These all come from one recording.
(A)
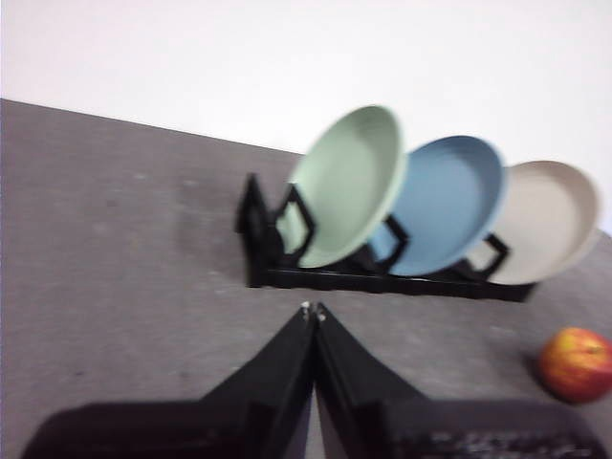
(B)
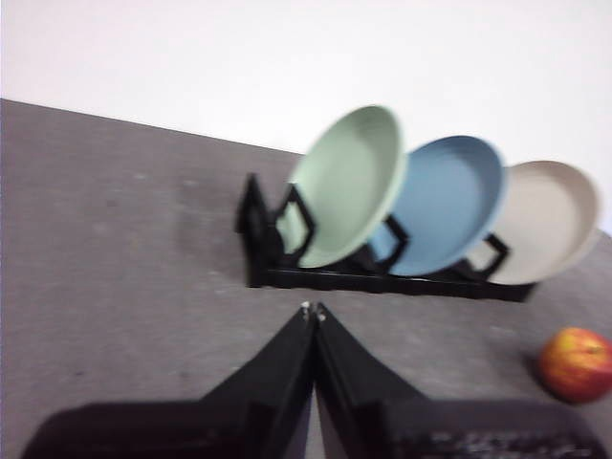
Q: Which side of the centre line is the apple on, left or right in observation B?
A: right
